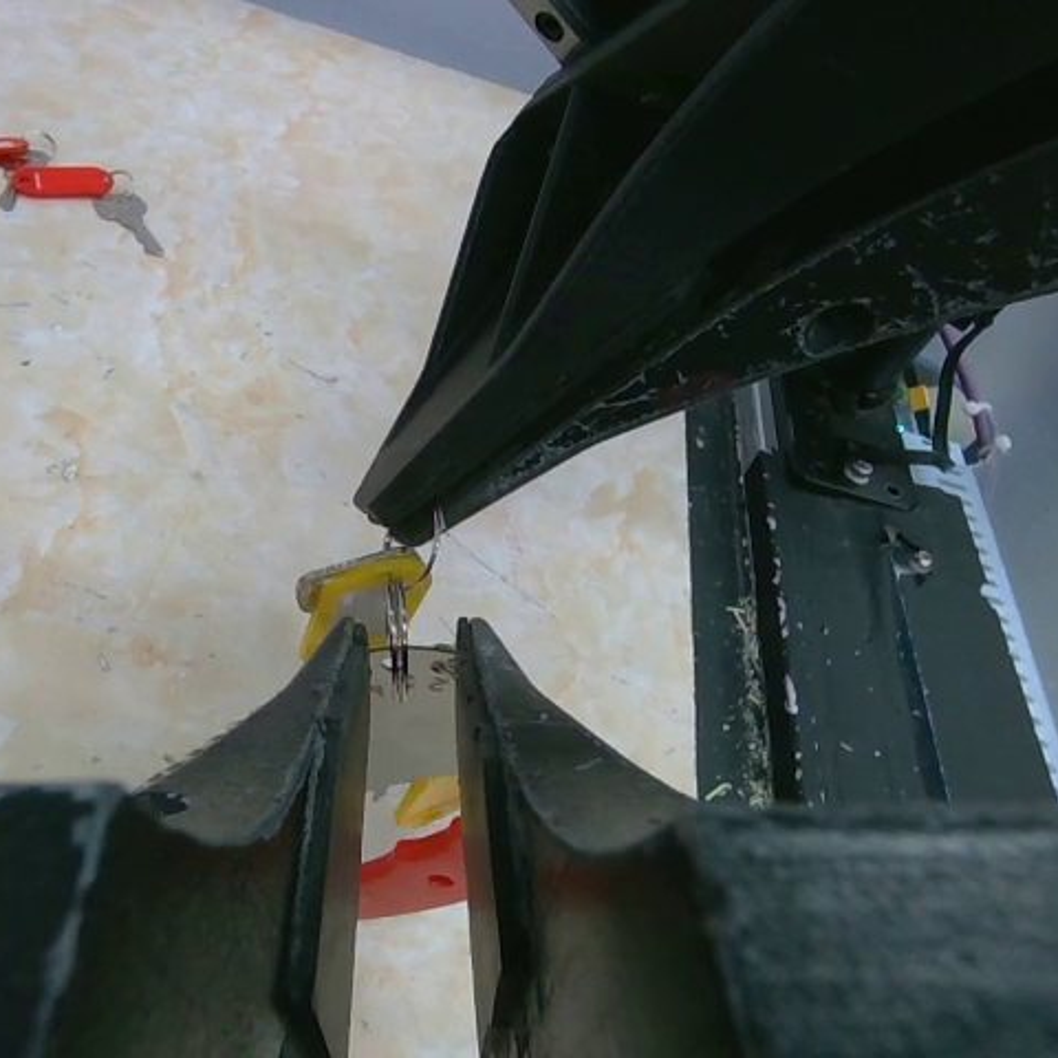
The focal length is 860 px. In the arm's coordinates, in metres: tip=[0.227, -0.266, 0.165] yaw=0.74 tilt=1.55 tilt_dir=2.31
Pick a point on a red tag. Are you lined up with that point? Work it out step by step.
Red tag: pixel (36, 181)
Where the gripper would land if it went straight down: (400, 684)
Offset right in the image ≈ -0.177 m
Offset up in the image ≈ 0.330 m
Image right, in the arm's axes = (cos(yaw), sin(yaw)) = (cos(0.74), sin(0.74)) = (0.738, 0.674)
Image up, in the arm's axes = (-sin(yaw), cos(yaw)) = (-0.674, 0.738)
Move = offset right × image right + offset up × image up = -0.177 × (0.738, 0.674) + 0.330 × (-0.674, 0.738) = (-0.353, 0.124) m
New position = tip + move = (0.227, -0.266) + (-0.353, 0.124) = (-0.126, -0.142) m
Distance to move = √((-0.353)² + 0.124²) = 0.374 m
Lined up (within 0.02 m)? 0.374 ≥ 0.02, so no
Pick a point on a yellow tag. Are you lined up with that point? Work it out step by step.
Yellow tag: pixel (349, 589)
Where the gripper would land if it went straight down: (400, 684)
Offset right in the image ≈ -0.012 m
Offset up in the image ≈ 0.011 m
Image right, in the arm's axes = (cos(yaw), sin(yaw)) = (cos(0.74), sin(0.74)) = (0.738, 0.674)
Image up, in the arm's axes = (-sin(yaw), cos(yaw)) = (-0.674, 0.738)
Move = offset right × image right + offset up × image up = -0.012 × (0.738, 0.674) + 0.011 × (-0.674, 0.738) = (-0.016, 0.000) m
New position = tip + move = (0.227, -0.266) + (-0.016, 0.000) = (0.211, -0.266) m
Distance to move = √((-0.016)² + 0.000²) = 0.016 m
Lined up (within 0.02 m)? 0.016 < 0.02, so yes
